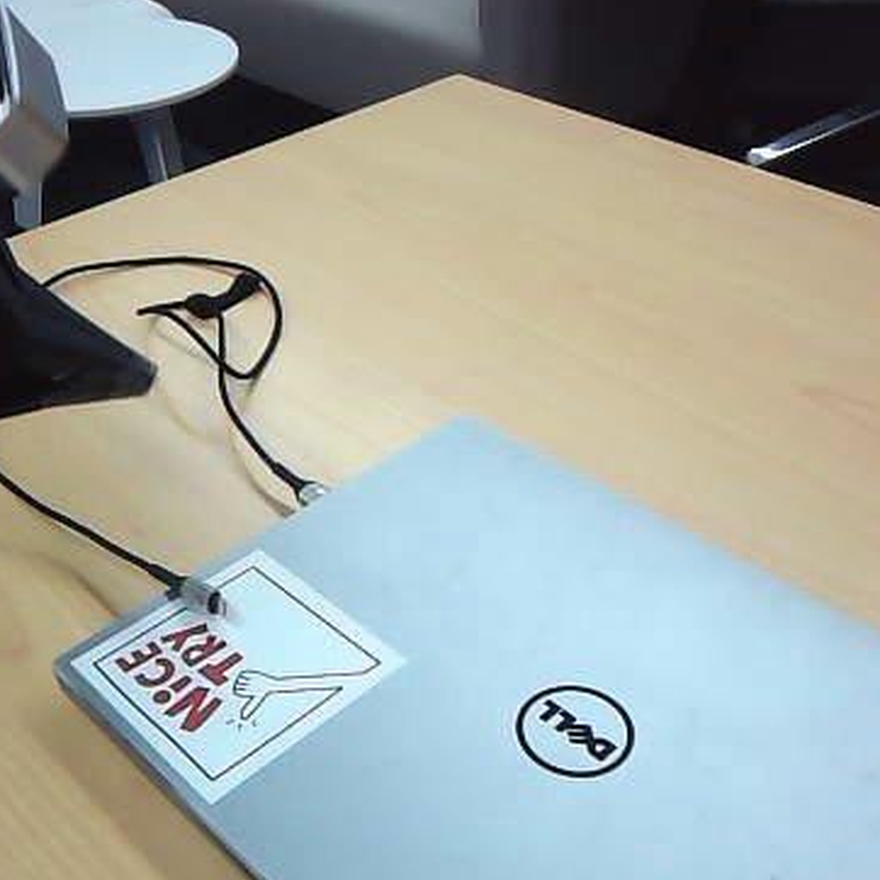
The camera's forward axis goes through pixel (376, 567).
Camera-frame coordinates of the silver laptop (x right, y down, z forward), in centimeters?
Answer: [8.3, 8.2, 35.3]
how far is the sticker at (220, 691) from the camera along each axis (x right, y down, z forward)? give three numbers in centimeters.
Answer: [-5.7, 4.5, 40.1]
